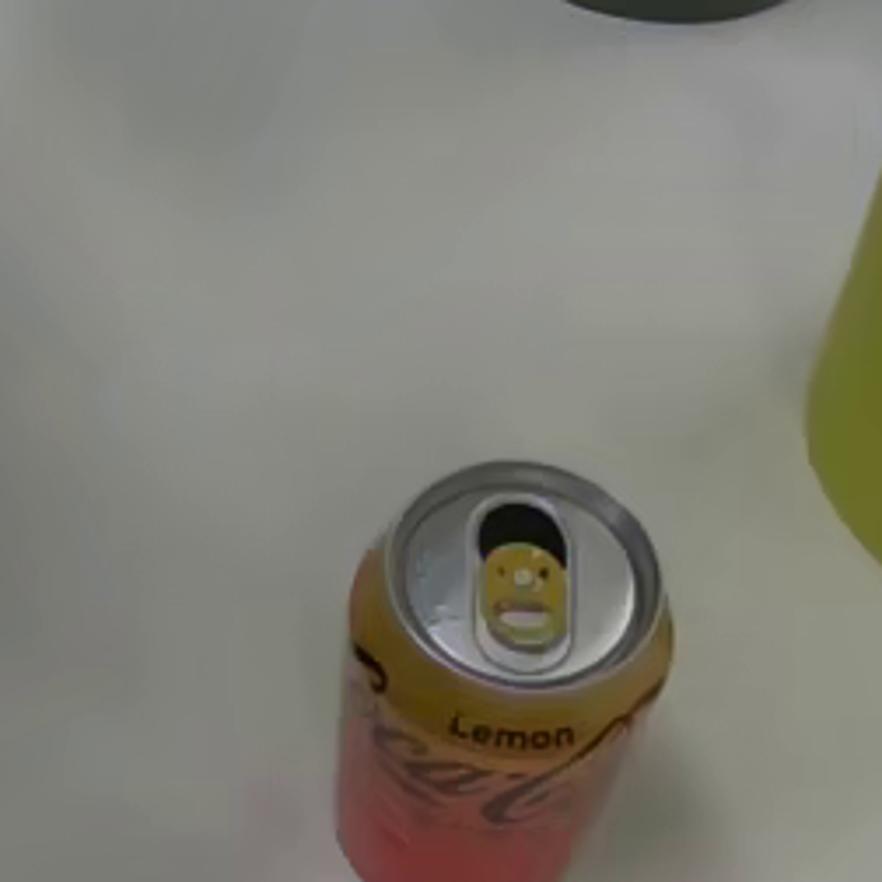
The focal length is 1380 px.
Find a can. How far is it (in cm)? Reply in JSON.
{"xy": [498, 663], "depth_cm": 26.0}
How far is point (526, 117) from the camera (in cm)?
53.5
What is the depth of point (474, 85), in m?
0.545
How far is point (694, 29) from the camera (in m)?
0.564
